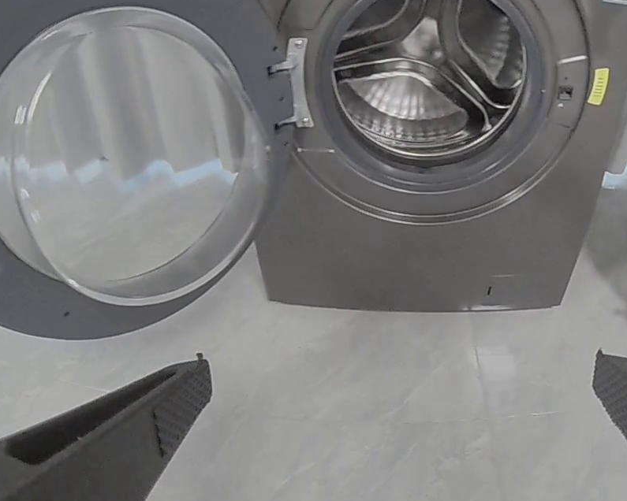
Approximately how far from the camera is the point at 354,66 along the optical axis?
0.790 metres

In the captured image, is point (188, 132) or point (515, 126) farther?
point (515, 126)

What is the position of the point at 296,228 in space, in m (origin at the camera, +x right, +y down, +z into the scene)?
(-0.029, -0.037, 0.713)

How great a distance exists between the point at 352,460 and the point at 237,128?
1.664 ft

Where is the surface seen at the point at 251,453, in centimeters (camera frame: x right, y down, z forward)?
(-10.4, 32.1, 64.4)

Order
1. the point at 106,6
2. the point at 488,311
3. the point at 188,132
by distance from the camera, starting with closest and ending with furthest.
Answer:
the point at 106,6, the point at 188,132, the point at 488,311

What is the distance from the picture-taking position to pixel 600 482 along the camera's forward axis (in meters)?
0.504

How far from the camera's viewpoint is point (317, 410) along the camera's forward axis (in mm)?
690

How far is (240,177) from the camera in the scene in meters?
0.458

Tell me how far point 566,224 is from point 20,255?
2.461ft

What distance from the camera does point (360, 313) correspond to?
0.835 meters

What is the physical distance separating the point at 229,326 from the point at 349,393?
28.0 centimetres

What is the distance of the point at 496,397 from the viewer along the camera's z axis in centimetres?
65.3

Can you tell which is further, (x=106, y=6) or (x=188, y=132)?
(x=188, y=132)

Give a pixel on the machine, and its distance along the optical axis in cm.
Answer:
[433,76], 77.4 cm

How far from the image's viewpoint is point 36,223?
0.372m

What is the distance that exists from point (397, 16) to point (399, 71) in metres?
0.120

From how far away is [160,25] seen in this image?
360 mm
